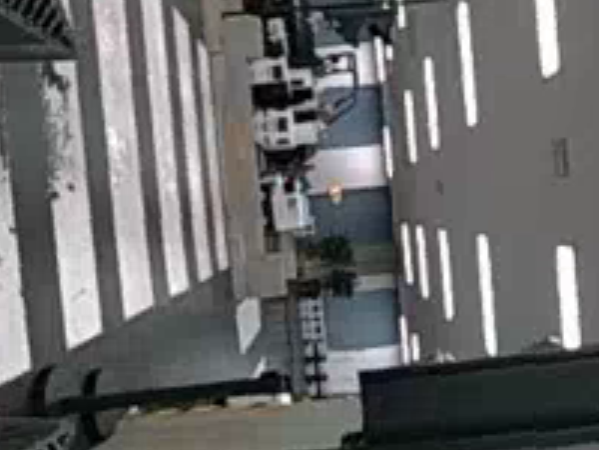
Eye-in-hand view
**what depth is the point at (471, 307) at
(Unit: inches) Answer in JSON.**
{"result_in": 286.6}

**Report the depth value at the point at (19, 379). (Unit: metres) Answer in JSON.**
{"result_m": 2.277}

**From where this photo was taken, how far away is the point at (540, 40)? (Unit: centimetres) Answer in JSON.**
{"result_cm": 466.8}

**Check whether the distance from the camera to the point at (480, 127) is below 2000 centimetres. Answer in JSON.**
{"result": true}

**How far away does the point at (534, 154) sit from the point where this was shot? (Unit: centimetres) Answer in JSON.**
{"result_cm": 501.6}

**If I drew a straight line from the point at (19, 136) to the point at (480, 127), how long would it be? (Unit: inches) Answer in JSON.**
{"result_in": 202.4}

